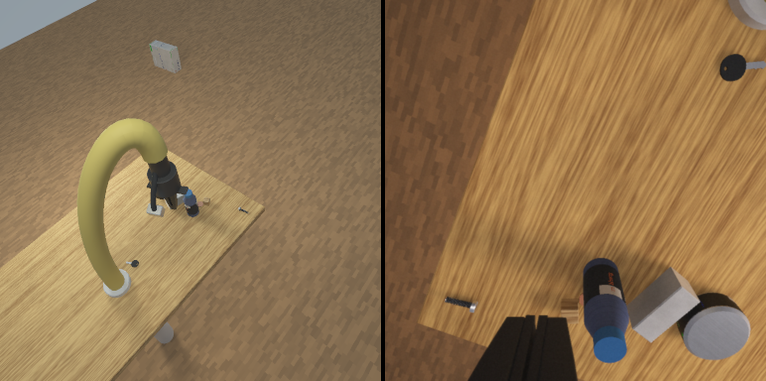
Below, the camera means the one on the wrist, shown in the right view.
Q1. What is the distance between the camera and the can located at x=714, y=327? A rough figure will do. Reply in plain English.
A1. About 35 centimetres from the camera.

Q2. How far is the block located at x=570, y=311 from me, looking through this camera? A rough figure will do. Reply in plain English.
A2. About 36 centimetres.

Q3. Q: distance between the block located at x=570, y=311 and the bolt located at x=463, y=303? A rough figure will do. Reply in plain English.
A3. ~14 centimetres

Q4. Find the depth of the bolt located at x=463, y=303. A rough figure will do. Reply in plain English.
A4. 38 centimetres or so.

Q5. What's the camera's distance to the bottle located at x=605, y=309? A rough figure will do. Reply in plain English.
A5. 28 centimetres, roughly.

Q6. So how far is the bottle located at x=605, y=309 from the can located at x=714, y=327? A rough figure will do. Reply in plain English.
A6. I get 17 centimetres.

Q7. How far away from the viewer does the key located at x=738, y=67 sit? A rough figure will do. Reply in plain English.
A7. The key located at x=738, y=67 sits about 29 centimetres away.

